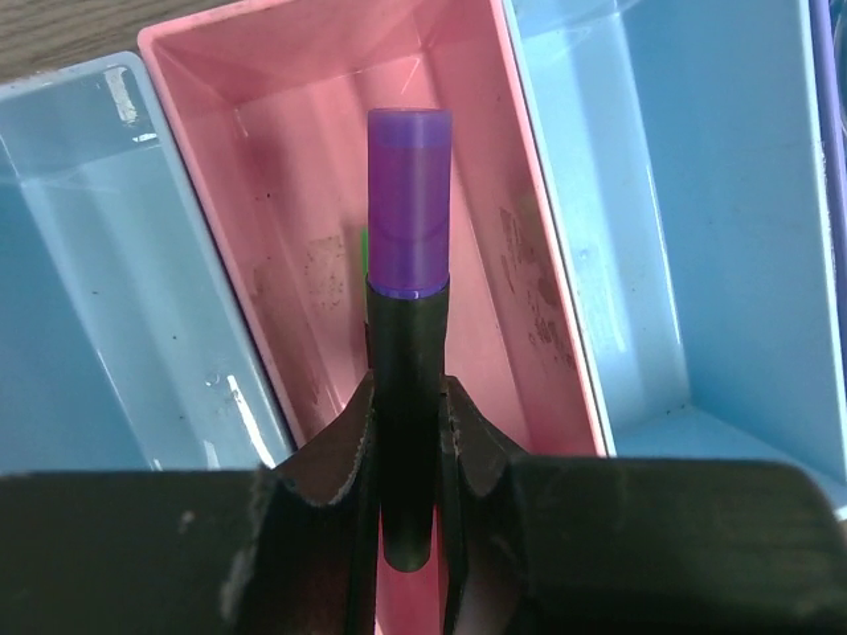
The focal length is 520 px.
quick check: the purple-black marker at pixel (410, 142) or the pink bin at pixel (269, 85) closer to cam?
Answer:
purple-black marker
